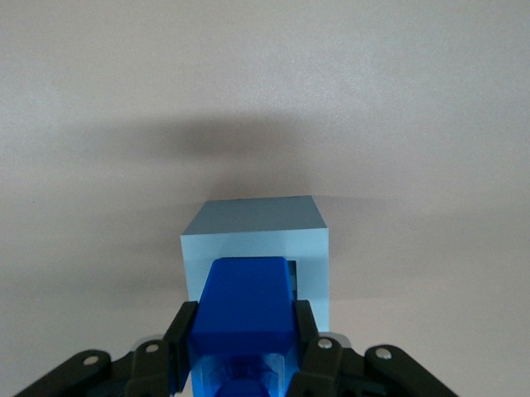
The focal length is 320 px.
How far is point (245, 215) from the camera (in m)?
0.23
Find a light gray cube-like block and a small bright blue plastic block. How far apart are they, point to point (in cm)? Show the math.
Light gray cube-like block: at (278, 227), depth ≈ 20.2 cm
Small bright blue plastic block: at (243, 337), depth ≈ 12.3 cm
Difference across the image ≈ 3.9 cm
Depth difference = 20.2 - 12.3 = 7.9 cm
Distance = √(difference across the image² + depth difference²) = √(3.9² + 7.9²) = 8.8 cm
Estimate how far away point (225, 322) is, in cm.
13.0
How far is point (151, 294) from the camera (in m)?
0.29
